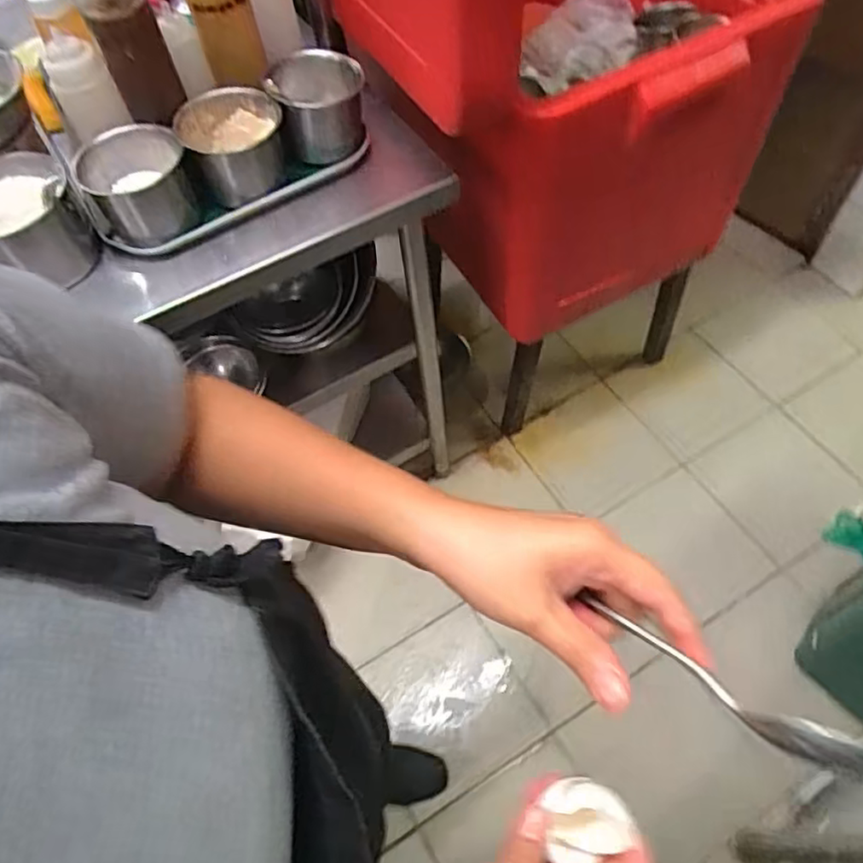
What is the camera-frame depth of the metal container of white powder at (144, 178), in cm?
73.6
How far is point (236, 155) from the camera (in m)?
0.723
